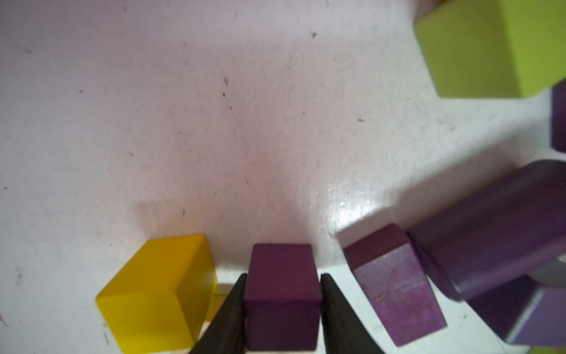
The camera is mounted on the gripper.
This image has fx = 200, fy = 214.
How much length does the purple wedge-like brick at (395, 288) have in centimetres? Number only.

5.8

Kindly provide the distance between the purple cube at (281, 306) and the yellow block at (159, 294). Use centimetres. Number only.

4.3

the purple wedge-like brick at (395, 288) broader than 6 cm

Nope.

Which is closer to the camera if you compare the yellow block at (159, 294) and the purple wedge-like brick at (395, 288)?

yellow block

